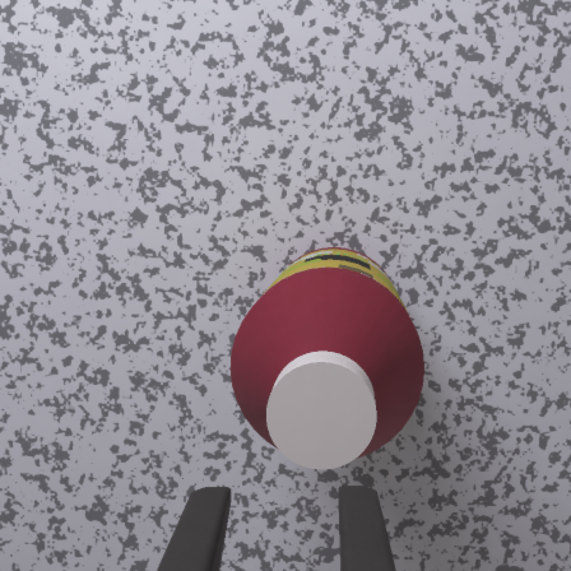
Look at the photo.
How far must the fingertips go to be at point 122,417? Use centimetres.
The distance from the fingertips to point 122,417 is 26.1 centimetres.
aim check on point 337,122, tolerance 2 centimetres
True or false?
False
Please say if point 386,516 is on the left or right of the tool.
For alignment with point 386,516, the direction of travel is right.
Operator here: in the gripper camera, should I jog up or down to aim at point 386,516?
To point straight at point 386,516, the robot's hand shifts in its camera picture down.
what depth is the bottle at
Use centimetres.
Looking through the camera, the bottle is about 18.4 centimetres away.
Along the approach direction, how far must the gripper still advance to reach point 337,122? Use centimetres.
In the pointing direction, the distance still to close between the jaws and point 337,122 is 24.5 centimetres.
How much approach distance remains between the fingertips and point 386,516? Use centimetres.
For the fingertips to be even with point 386,516, the arm must advance 19.5 centimetres.
